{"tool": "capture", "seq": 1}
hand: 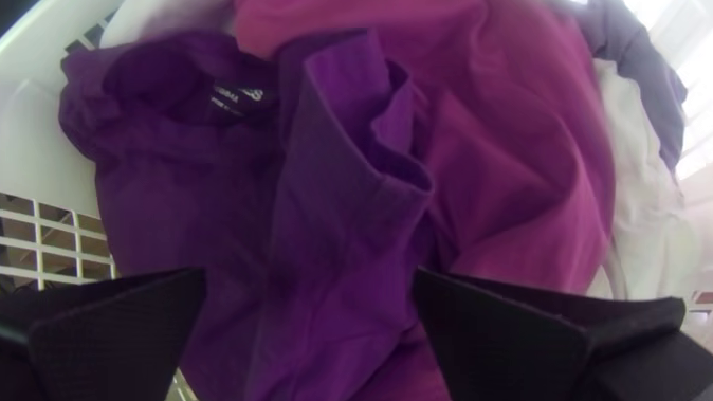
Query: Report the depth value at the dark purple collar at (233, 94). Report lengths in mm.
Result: approximately 168 millimetres
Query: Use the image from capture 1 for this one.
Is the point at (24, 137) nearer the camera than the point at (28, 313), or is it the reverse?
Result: the point at (28, 313)
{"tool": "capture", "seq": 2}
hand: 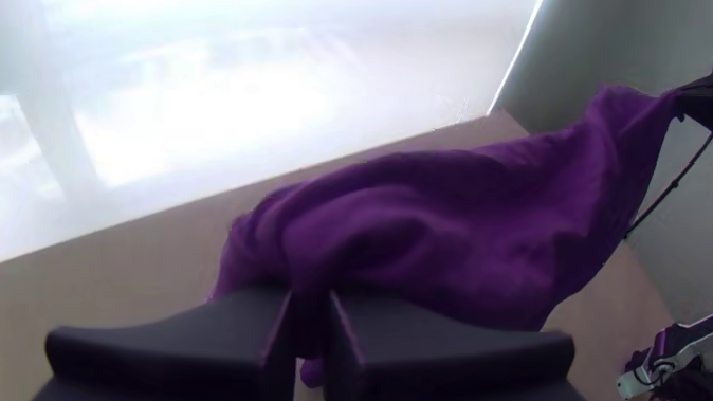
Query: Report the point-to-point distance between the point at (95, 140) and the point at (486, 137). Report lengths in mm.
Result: approximately 839 millimetres
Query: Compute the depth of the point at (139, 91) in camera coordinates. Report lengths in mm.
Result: approximately 556 millimetres
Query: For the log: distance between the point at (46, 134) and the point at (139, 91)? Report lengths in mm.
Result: approximately 205 millimetres
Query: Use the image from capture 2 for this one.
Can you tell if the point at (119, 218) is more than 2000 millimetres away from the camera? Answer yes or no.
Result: no
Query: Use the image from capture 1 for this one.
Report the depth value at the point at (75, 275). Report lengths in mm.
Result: approximately 203 millimetres
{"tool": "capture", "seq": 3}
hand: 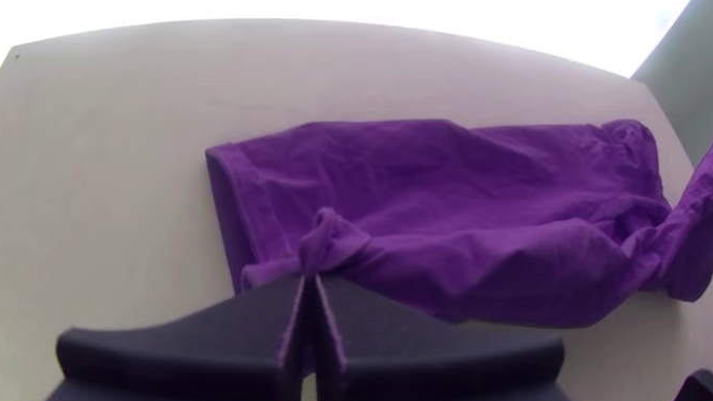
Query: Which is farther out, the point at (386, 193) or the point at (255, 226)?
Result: the point at (386, 193)
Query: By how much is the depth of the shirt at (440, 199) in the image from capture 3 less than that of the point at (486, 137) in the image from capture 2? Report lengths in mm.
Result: 512 millimetres
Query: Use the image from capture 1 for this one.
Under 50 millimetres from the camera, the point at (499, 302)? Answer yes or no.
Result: no
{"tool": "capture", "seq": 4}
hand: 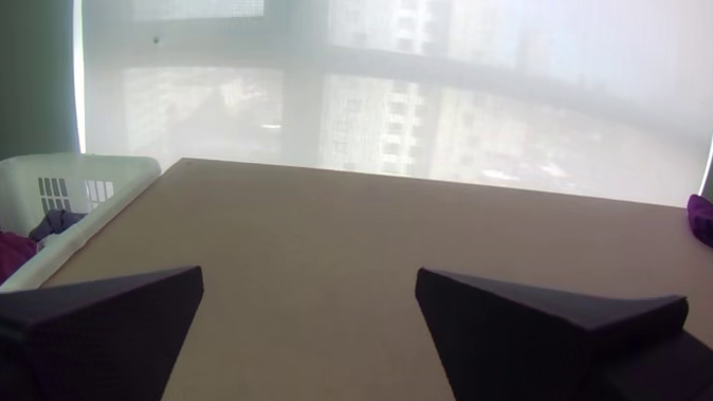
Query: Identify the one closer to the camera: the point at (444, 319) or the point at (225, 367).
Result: the point at (444, 319)
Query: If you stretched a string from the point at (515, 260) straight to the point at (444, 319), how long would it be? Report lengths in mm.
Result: approximately 322 millimetres
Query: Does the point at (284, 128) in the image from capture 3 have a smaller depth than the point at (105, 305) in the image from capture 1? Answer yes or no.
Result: no
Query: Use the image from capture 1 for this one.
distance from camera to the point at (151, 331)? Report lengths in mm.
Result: approximately 71 millimetres
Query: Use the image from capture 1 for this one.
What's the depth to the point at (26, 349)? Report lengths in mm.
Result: approximately 32 millimetres
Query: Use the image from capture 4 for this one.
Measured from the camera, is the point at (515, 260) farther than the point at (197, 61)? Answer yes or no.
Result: no
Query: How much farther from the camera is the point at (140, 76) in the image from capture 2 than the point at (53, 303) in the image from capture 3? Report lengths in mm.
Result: 352 millimetres
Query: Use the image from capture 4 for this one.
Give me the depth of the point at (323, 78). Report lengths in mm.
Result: approximately 722 millimetres
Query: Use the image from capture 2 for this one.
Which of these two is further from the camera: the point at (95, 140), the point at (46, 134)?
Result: the point at (95, 140)
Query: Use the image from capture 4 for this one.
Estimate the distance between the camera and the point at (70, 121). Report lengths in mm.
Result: approximately 714 millimetres
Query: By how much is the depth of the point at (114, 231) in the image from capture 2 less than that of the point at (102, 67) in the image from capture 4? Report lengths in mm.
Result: 209 millimetres
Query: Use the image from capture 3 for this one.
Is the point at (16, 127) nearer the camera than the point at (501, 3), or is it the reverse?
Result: the point at (16, 127)
